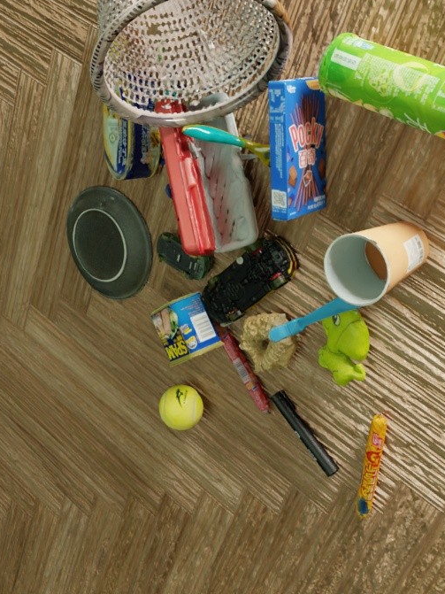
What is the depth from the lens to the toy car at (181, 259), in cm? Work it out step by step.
Edges: (156, 240), (209, 272)
True span across the view ≈ 8.5 cm
Apparent span = √((209 − 156)² + (272 − 240)²) = 62 px
Focal length ≈ 810 px
Depth = focal length × true span ÷ apparent span = 810 × 8.5 ÷ 62 = 111.0 cm
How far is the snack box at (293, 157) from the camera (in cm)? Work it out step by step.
Edges: (296, 78), (298, 217)
True span across the view ≈ 16.2 cm
Apparent span = √((298 − 296)² + (217 − 78)²) = 139 px
Depth = focal length × true span ÷ apparent span = 810 × 16.2 ÷ 139 = 94.4 cm
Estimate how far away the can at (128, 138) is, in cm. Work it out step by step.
Edges: (115, 113), (115, 179)
True span across the view ≈ 9.0 cm
Apparent span = 179 − 113 = 66 px
Depth = focal length × true span ÷ apparent span = 810 × 9.0 ÷ 66 = 110.5 cm
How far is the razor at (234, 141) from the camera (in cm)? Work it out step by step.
Edges: (184, 126), (269, 157)
True span across the view ≈ 11.1 cm
Apparent span = √((269 − 184)² + (157 − 126)²) = 90 px
Depth = focal length × true span ÷ apparent span = 810 × 11.1 ÷ 90 = 99.9 cm
